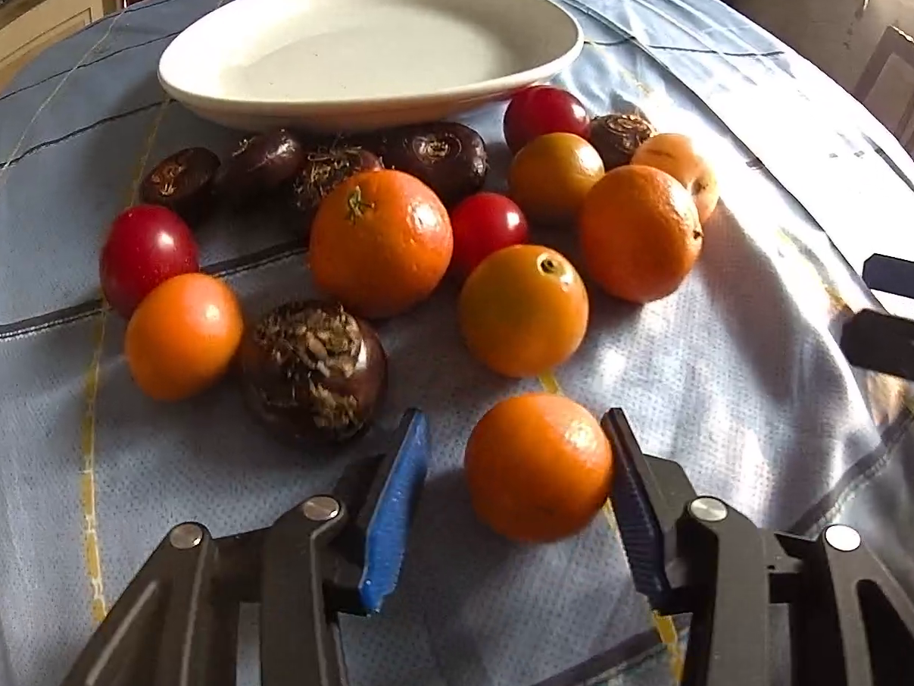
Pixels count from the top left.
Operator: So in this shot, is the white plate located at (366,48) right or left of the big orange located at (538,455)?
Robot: left
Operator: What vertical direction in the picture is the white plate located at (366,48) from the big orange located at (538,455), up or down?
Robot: up
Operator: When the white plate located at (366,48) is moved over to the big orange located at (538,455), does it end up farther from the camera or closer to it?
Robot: closer
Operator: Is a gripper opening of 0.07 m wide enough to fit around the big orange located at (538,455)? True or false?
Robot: True.
